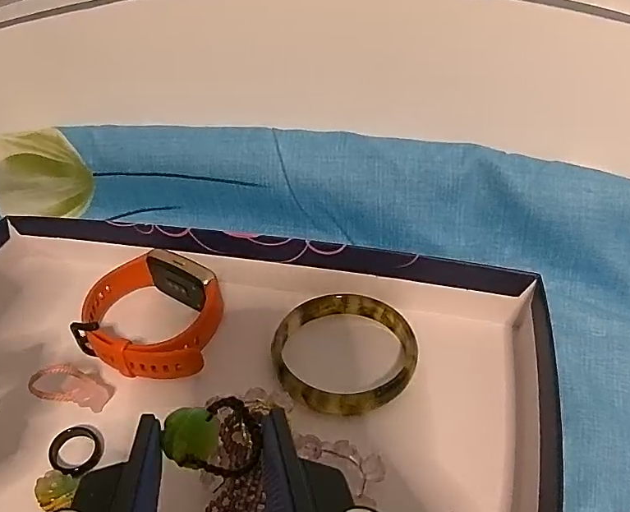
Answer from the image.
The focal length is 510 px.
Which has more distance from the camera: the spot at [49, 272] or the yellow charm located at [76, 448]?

The spot at [49, 272] is the more distant one.

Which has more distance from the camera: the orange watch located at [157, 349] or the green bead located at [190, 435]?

The orange watch is the more distant one.

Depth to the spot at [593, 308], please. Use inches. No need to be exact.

About 9 inches from the camera.

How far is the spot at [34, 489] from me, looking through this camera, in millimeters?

Around 157 millimeters.

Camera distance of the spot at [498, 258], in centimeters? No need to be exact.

Roughly 28 centimeters from the viewpoint.

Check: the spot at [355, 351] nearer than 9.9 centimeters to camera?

No

